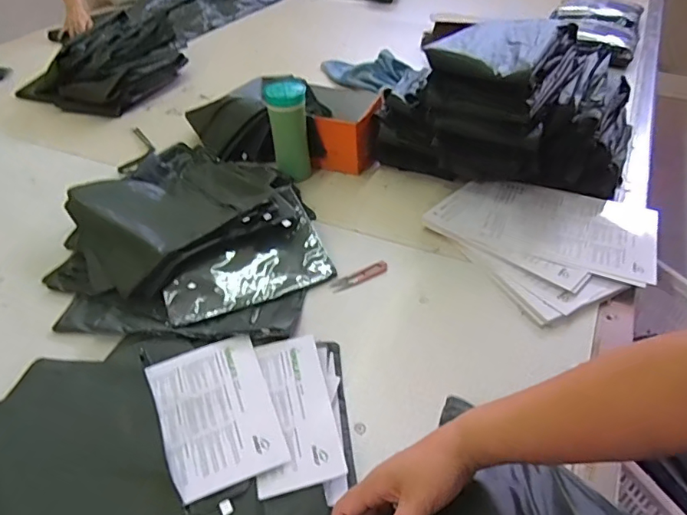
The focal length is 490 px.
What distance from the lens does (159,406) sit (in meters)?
0.61

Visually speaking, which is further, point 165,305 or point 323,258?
point 323,258

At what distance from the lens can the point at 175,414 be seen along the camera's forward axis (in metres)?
0.60

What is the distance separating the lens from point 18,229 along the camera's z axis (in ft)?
3.00

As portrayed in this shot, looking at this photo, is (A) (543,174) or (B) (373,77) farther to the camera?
(B) (373,77)

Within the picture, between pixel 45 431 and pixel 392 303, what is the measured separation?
48.4 cm

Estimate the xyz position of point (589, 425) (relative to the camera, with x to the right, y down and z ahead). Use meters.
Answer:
(0.184, 0.126, 0.358)

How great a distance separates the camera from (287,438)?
1.853ft

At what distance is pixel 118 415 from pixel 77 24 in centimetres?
177.7

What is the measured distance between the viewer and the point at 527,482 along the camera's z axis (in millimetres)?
448

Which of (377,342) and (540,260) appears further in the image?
(540,260)

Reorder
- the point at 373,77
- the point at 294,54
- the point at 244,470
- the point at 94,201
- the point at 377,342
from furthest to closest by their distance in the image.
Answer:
the point at 294,54
the point at 373,77
the point at 94,201
the point at 377,342
the point at 244,470

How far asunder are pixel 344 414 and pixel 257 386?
0.382ft

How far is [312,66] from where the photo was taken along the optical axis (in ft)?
6.14

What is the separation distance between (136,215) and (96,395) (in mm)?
362

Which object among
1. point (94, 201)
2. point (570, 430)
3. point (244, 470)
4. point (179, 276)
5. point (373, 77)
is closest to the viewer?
point (570, 430)

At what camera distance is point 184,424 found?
58.8 centimetres

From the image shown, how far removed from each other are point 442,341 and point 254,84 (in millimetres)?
751

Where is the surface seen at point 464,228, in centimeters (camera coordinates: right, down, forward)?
(21.5, -5.0, 86.9)

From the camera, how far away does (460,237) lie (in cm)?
85.9

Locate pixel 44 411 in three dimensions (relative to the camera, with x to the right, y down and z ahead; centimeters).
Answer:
(-37.0, 19.2, 61.2)

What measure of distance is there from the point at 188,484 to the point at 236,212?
0.43 meters

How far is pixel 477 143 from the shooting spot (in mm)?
884
